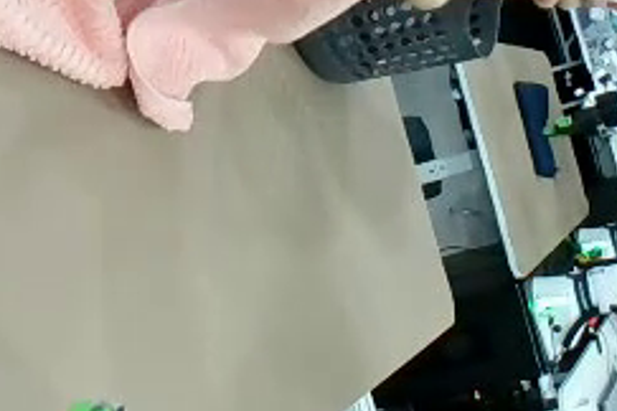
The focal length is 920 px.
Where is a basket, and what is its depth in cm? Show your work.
Position in the image: (382, 36)
Edge pixels: (298, 50), (498, 13)
Span in the image = √((498 - 298)² + (50 - 13)²) = 203 px
Real span ≈ 23.3 cm
Depth = focal length × real span / span in the image = 920 × 23.3 / 203 = 105.6 cm
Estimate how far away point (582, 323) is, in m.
2.21
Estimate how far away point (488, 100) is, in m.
2.28
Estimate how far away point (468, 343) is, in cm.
224.5
